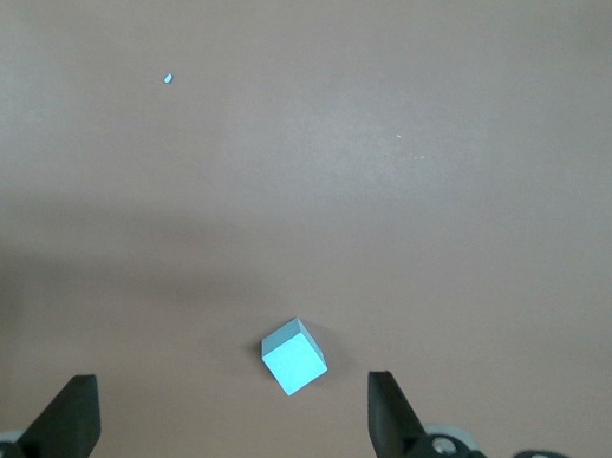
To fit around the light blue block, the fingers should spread 6.3 centimetres.
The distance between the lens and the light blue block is 54.8 centimetres.
